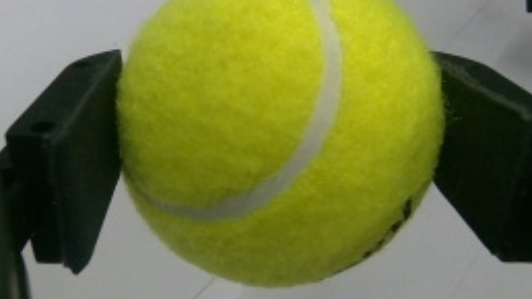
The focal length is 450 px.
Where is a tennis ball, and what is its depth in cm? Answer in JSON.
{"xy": [281, 104], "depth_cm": 7.7}
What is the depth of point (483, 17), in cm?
37.6
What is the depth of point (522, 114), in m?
0.08
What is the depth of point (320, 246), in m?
0.08
